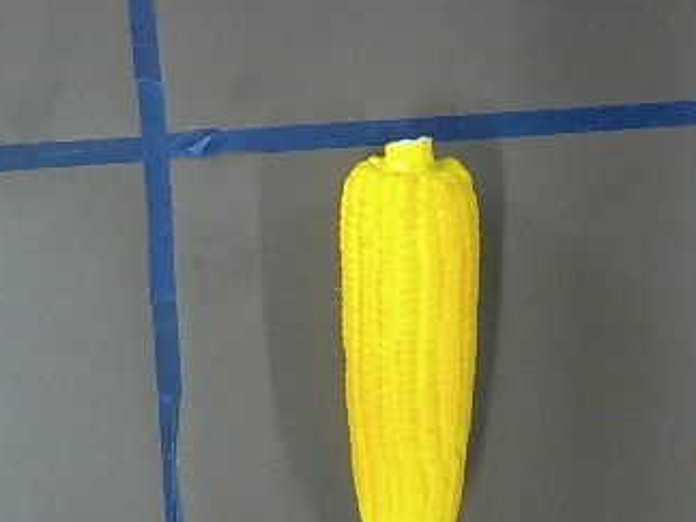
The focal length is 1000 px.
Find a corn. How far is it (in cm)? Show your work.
Location: (409, 207)
Edge pixels: (346, 372), (473, 372)
Apparent span = 473 − 346 = 127 px
Physical span ≈ 4.7 cm
Depth = focal length × physical span / apparent span = 1000 × 4.7 / 127 = 37.0 cm
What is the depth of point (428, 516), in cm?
37.8
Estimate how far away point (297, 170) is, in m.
0.39
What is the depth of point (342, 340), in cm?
40.2
